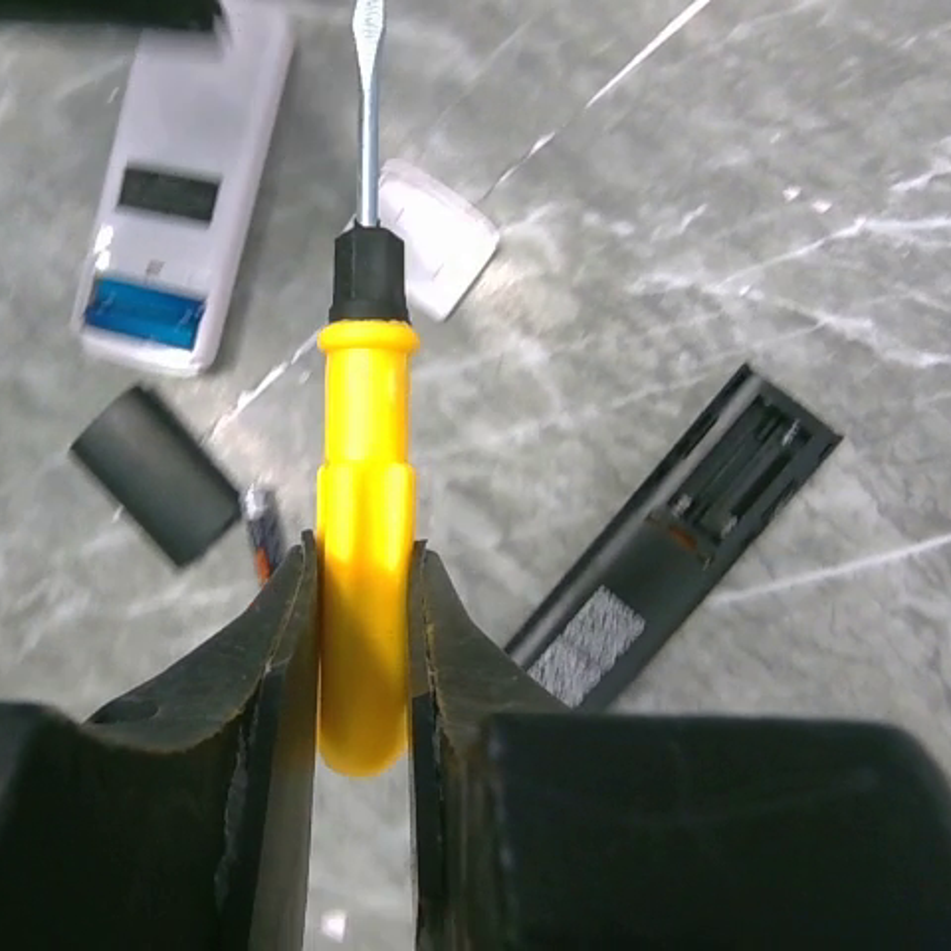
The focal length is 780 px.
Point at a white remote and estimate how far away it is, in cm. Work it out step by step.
Pixel: (203, 98)
Edge pixels: (110, 162), (254, 198)
Apparent size = sqrt((254 - 110)**2 + (198 - 162)**2) = 148 px
True size ~ 5.4 cm
Depth = focal length * true size / apparent size = 780 * 5.4 / 148 = 28.5 cm
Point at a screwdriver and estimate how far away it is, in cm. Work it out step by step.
Pixel: (369, 341)
Edge pixels: (325, 387), (408, 388)
Apparent size = sqrt((408 - 325)**2 + (388 - 387)**2) = 83 px
True size ~ 1.5 cm
Depth = focal length * true size / apparent size = 780 * 1.5 / 83 = 14.1 cm
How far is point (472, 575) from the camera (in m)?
0.28
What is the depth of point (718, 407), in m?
0.26
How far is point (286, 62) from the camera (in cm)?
27.7
